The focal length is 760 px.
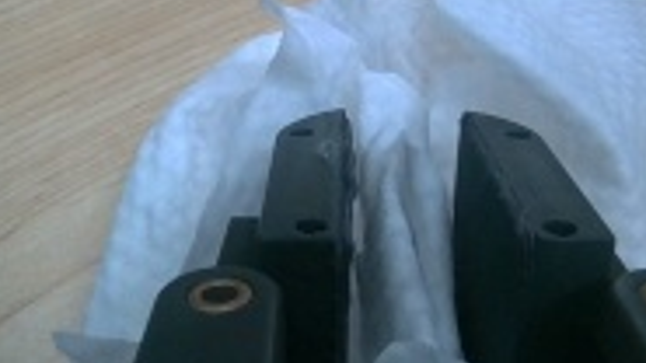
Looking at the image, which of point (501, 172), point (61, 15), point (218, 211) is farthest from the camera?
point (61, 15)

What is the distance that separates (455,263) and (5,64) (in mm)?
99

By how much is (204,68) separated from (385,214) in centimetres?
6.1

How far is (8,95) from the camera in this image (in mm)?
143

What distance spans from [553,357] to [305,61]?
0.056 metres

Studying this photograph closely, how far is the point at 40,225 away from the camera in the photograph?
0.130 meters

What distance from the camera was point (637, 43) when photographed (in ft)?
0.428

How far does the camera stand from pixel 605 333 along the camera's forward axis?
70 mm

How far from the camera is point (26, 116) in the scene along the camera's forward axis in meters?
0.141

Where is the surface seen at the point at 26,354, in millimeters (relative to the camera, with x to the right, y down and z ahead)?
(-46, 27, 118)

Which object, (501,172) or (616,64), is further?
(616,64)

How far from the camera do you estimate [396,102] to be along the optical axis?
0.352ft

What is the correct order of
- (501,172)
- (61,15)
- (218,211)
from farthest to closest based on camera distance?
(61,15), (218,211), (501,172)

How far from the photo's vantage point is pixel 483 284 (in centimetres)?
8.4

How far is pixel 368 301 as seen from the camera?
0.315ft

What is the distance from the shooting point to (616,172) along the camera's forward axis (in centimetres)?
10.8

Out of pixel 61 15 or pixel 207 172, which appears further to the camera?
pixel 61 15

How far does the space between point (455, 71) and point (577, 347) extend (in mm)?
57

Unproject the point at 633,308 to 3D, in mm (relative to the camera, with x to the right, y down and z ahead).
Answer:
(28, 11, 67)

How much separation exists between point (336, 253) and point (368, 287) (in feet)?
0.074

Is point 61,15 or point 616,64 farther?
point 61,15

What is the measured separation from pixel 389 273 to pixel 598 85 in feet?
0.168

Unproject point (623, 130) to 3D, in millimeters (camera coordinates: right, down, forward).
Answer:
(46, -8, 114)
